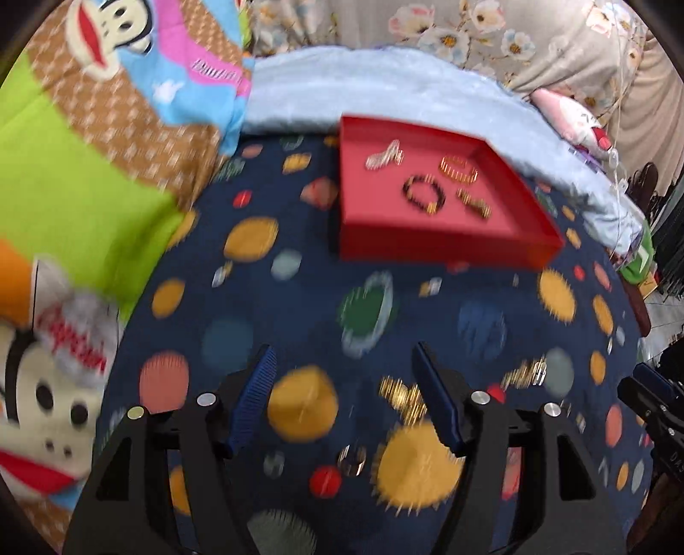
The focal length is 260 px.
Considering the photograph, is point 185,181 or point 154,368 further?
point 185,181

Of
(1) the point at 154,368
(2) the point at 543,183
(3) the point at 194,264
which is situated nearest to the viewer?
(1) the point at 154,368

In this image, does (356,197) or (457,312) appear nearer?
(457,312)

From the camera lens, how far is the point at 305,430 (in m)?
0.147

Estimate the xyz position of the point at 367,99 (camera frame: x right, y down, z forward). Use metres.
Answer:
(0.048, -0.334, 0.410)

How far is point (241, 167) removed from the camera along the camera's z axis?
31.6 cm

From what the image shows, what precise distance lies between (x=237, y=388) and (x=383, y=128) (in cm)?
37.8

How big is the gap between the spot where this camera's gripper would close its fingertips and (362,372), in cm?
5.5

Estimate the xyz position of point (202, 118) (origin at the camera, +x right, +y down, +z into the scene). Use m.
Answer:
(-0.192, -0.219, 0.275)

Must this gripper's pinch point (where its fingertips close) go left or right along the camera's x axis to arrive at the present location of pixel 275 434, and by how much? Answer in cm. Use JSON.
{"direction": "left", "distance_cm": 4.3}

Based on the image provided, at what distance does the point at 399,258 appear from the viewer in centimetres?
22.6

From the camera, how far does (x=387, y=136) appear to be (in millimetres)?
349

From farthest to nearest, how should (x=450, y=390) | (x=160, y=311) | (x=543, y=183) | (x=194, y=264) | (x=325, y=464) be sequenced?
1. (x=543, y=183)
2. (x=194, y=264)
3. (x=160, y=311)
4. (x=325, y=464)
5. (x=450, y=390)

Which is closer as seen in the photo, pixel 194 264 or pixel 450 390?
pixel 450 390

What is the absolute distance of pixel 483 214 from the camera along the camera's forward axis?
280 millimetres

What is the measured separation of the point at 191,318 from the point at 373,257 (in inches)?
6.35

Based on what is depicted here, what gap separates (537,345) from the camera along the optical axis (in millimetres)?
191

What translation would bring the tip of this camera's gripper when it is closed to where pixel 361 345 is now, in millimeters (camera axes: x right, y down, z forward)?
(14, 14, 55)

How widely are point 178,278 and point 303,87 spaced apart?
1.434 ft

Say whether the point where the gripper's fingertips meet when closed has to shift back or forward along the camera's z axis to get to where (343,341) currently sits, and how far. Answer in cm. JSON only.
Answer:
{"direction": "forward", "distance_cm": 5.5}

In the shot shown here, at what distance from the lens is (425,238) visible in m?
0.204

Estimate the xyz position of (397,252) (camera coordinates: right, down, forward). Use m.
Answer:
(0.047, -0.021, 0.219)

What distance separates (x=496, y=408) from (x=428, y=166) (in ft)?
1.149

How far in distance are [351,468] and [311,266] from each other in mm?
161

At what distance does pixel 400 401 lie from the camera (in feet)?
0.533

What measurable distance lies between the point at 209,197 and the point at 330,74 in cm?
49.7

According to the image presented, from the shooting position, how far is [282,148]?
34.7 centimetres
